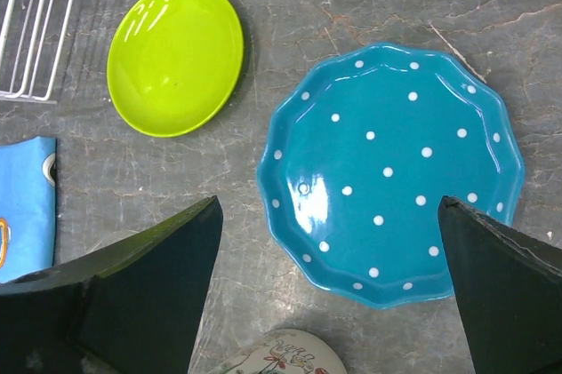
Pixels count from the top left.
Need to move the gripper toward the lime-green plate at 176,47 — which way sideways should it go?
left
Is the blue dotted plate at 391,138 more than 370mm distant from the gripper fingertips along a straight line?
no
When the lime-green plate at 176,47 is moved to the blue dotted plate at 391,138, is the motion up or down in the image?
down
Determine whether a 100mm forward translation of the gripper leaves the fingertips short of the point level with the lime-green plate at 176,47.
yes
